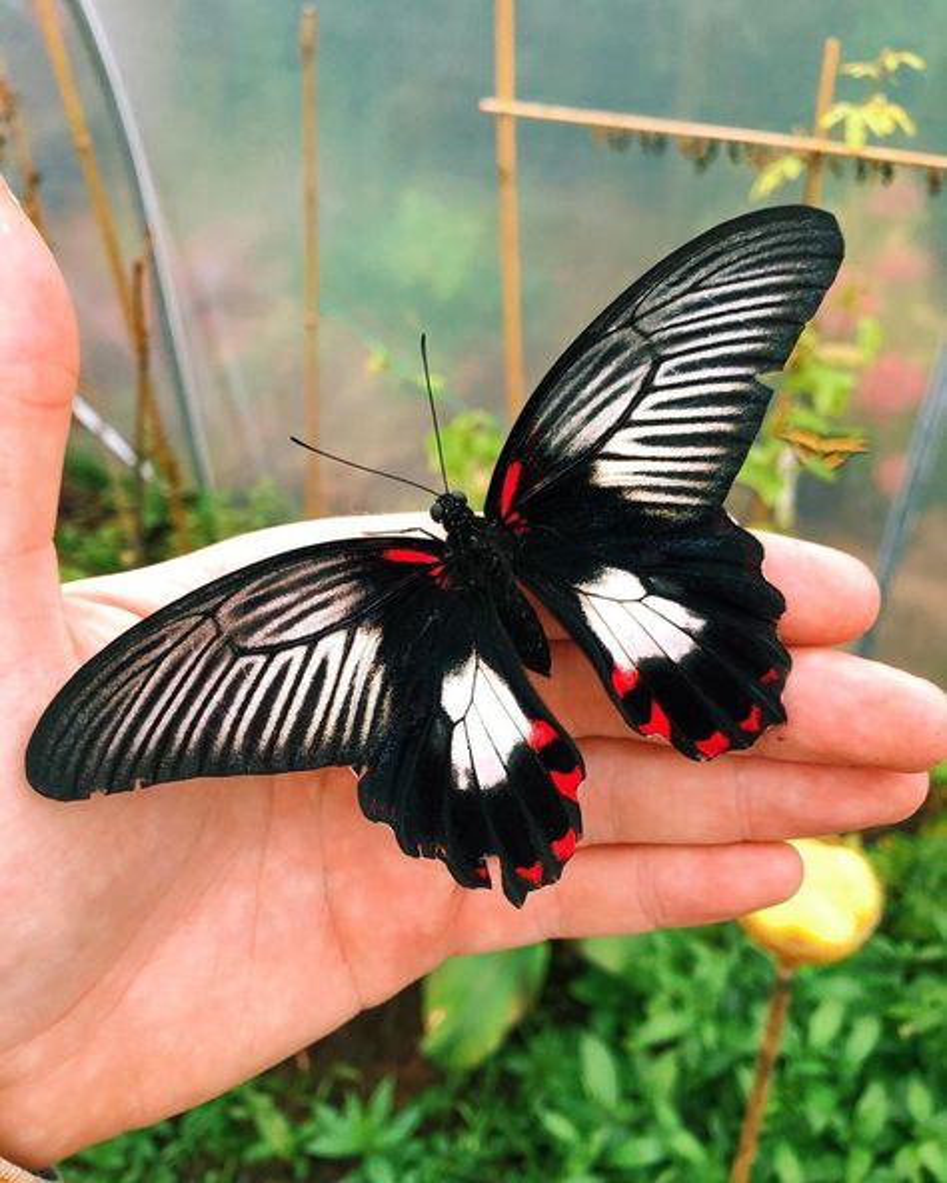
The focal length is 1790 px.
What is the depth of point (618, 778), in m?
0.26
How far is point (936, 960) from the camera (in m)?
0.34
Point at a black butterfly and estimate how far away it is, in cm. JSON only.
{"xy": [464, 608], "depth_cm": 23.6}
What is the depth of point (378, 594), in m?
0.23
